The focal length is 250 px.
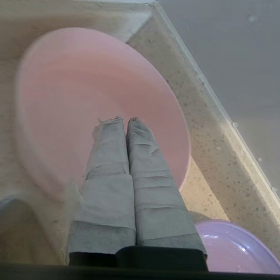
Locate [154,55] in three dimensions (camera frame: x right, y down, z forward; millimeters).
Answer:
(14, -86, 260)

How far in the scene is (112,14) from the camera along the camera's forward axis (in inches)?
8.81

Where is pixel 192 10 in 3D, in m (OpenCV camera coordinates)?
(0.047, -0.118, 0.239)

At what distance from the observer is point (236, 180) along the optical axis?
0.259 meters

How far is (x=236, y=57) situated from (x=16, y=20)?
185 mm

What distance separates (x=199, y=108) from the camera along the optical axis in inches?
10.04

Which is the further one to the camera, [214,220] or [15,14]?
[214,220]

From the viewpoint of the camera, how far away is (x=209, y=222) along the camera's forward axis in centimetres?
21.0

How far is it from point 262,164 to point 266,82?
7.7 centimetres

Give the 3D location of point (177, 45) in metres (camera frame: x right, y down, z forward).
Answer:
(0.035, -0.091, 0.248)

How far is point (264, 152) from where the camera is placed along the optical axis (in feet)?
0.830

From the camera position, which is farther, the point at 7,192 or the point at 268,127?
the point at 268,127

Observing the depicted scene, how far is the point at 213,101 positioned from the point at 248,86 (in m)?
0.032

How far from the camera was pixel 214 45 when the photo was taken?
242mm

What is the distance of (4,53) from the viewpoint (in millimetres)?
166

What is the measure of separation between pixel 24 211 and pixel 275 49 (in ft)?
0.758

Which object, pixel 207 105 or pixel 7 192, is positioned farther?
pixel 207 105

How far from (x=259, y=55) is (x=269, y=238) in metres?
0.172

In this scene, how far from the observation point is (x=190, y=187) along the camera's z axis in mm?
260

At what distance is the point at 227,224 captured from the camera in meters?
0.220

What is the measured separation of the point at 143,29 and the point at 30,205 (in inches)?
7.86
